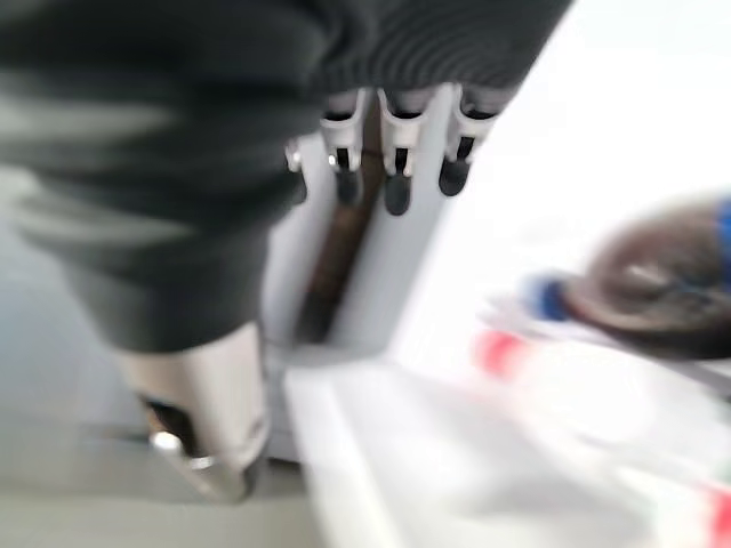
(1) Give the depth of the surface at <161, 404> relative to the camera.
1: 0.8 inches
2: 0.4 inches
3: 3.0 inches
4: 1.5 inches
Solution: 3
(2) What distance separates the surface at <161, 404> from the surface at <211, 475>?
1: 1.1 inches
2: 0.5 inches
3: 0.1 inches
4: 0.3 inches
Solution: 1
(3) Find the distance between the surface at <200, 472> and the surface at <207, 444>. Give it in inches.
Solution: 0.5 inches
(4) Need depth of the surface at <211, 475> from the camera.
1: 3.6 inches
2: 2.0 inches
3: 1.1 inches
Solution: 1
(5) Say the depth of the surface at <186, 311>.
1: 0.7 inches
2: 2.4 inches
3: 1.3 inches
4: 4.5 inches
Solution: 2
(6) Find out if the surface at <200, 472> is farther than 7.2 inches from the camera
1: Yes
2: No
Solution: 2
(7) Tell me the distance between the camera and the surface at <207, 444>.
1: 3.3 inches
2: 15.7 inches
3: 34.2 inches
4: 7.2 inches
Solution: 1
